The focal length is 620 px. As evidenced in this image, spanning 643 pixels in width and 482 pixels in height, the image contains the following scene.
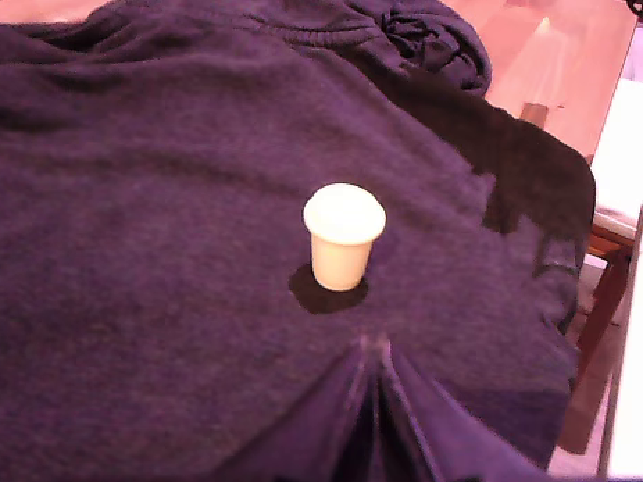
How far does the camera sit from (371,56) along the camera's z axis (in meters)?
0.415

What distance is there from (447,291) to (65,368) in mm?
169

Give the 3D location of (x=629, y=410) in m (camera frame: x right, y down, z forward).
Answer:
(0.123, 0.068, 0.250)

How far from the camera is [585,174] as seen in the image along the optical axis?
0.376 meters

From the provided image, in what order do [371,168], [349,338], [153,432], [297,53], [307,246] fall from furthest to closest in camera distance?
[297,53] → [371,168] → [307,246] → [349,338] → [153,432]

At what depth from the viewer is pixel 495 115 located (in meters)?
0.394

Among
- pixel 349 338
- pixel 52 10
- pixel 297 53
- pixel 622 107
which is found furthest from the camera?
pixel 622 107

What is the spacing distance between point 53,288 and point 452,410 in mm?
236

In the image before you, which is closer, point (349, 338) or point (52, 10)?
point (349, 338)

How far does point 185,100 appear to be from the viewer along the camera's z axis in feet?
1.288

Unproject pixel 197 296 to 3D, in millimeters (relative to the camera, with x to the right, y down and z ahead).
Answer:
(-56, 25, 288)

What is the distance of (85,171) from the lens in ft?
1.159

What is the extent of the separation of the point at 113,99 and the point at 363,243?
208mm

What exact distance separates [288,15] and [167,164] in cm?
15.7

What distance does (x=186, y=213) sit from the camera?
0.334 metres

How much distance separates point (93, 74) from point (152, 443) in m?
0.250

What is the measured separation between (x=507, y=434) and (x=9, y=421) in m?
0.184

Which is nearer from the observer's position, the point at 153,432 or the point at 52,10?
the point at 153,432

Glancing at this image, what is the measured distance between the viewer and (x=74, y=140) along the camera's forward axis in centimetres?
37.2

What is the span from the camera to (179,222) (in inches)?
12.89

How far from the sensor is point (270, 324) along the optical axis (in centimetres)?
27.8

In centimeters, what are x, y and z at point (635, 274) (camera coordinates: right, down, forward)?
(16.0, 1.7, 31.5)

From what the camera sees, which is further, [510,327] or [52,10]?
[52,10]
